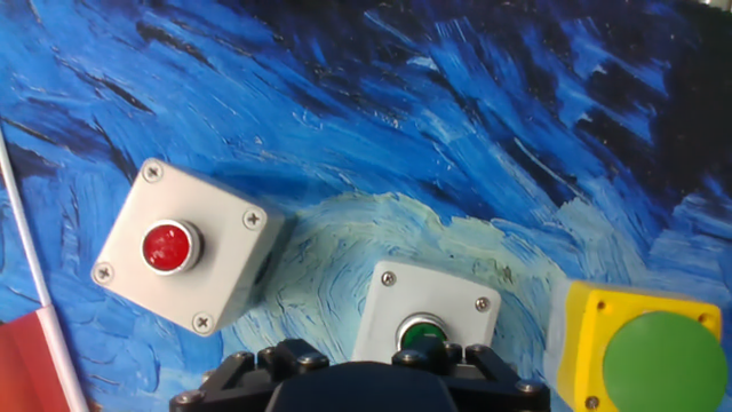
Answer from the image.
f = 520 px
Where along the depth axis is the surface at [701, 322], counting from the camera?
28.1cm
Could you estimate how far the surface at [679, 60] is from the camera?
34.7cm
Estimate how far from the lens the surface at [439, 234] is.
34.9cm
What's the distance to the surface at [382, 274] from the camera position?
27.9cm
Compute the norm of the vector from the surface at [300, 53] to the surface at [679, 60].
25.7cm
